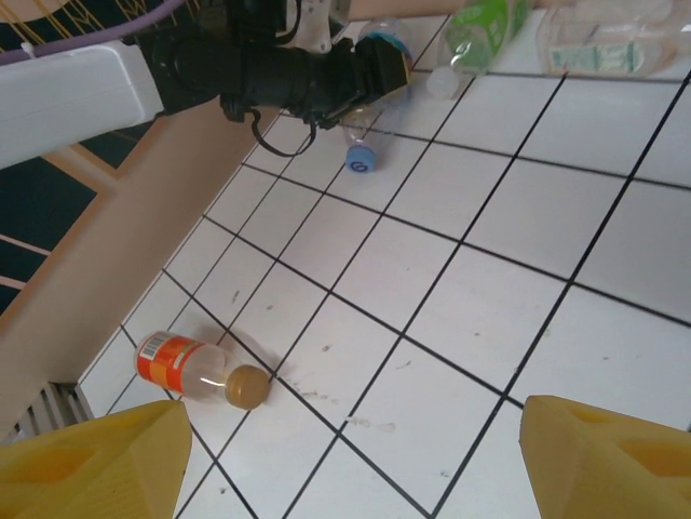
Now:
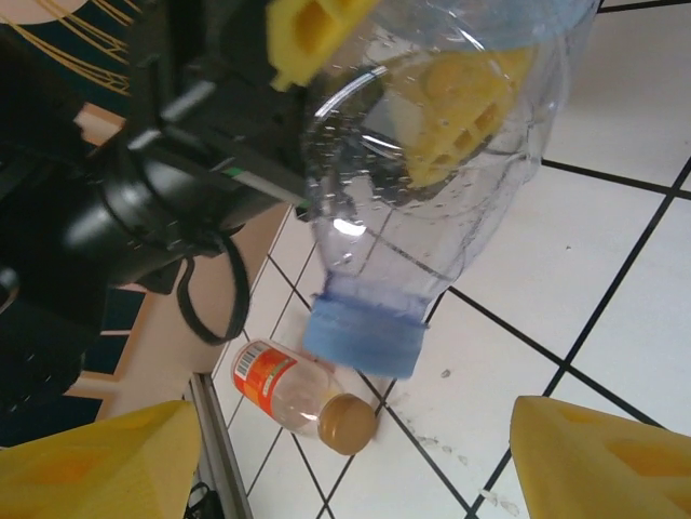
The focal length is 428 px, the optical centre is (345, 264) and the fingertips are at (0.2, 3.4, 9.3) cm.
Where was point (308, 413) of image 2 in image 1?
[215, 381]
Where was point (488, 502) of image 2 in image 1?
[350, 423]
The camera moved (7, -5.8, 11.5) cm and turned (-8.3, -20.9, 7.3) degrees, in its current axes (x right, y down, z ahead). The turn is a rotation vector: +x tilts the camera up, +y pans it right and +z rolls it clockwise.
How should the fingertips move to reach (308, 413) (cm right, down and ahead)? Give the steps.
Same point in image 1: (215, 381)
Lens distortion: small
Without the rotation = (215, 381) rotated by (8.3, 20.9, -7.3) degrees = (387, 318)
Parallax in y = 318 - 413 = -95 px
Pixels from centre = 318 - 264 = 54 px
Depth = (focal length * move down - pixels from centre * move ahead) / parallax = (428 * (-5.8) - 54 * 11.5) / (-95) = (-2482.4 - 621) / (-95) = -3103.4 / (-95) = 32.7 cm
Right of the camera = (x - centre x) * depth / focal length = (308 - 345) * 32.7 / 428 = -2.8 cm
Down from the camera = (y - centre y) * depth / focal length = (413 - 264) * 32.7 / 428 = 11.4 cm
From the fingertips = (right, down, depth) - fingertips = (-2.8, 11.4, 32.7) - (0.2, 3.4, 9.3) = (-3.0, 8.0, 23.4) cm
Between the fingers? no
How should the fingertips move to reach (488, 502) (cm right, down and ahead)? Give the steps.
Same point in image 1: (350, 423)
Lens distortion: small
Without the rotation = (350, 423) rotated by (8.3, 20.9, -7.3) degrees = (528, 353)
Parallax in y = 353 - 502 = -149 px
Pixels from centre = 353 - 264 = 89 px
Depth = (focal length * move down - pixels from centre * move ahead) / parallax = (428 * (-5.8) - 89 * 11.5) / (-149) = (-2482.4 - 1023.5) / (-149) = -3505.9 / (-149) = 23.5 cm
Right of the camera ≈ 8.0 cm
Down from the camera ≈ 13.2 cm
From the fingertips = (right, down, depth) - fingertips = (8.0, 13.2, 23.5) - (0.2, 3.4, 9.3) = (7.8, 9.8, 14.2) cm
Between the fingers? no
